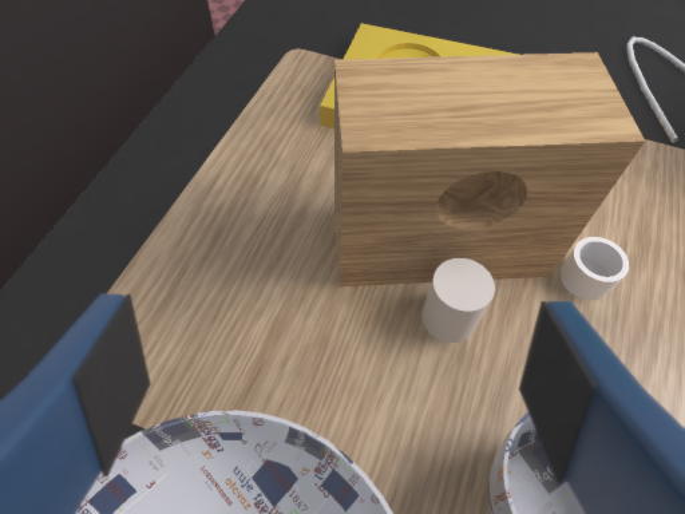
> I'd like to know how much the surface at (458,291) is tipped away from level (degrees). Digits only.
0
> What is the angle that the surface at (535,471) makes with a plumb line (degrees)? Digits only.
90
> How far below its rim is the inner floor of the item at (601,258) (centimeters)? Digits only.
2
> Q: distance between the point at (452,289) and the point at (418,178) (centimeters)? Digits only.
7
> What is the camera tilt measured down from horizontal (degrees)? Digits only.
57
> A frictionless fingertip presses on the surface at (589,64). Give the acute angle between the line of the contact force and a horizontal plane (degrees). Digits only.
90
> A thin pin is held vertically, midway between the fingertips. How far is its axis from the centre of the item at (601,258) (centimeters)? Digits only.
19
